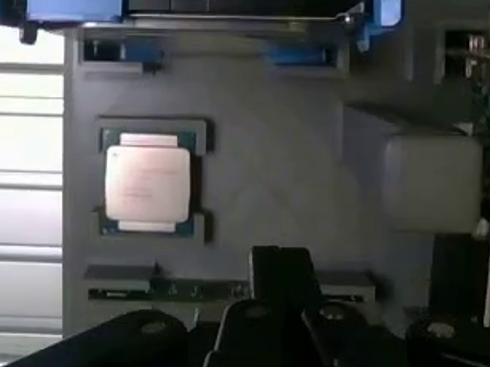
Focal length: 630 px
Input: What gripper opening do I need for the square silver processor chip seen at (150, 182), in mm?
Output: About 43 mm across.
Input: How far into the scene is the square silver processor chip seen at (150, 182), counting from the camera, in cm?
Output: The square silver processor chip seen at (150, 182) sits about 31.2 cm away.
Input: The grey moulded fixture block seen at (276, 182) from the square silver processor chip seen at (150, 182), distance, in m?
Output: That's roughly 0.065 m.
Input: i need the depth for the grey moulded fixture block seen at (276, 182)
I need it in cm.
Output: The grey moulded fixture block seen at (276, 182) sits about 32.5 cm away.
